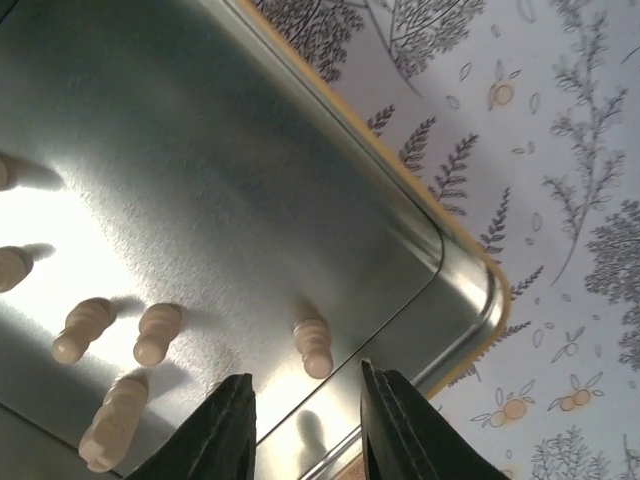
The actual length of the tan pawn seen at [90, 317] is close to 3.1 centimeters.
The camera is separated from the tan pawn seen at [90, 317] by 16.4 centimeters.
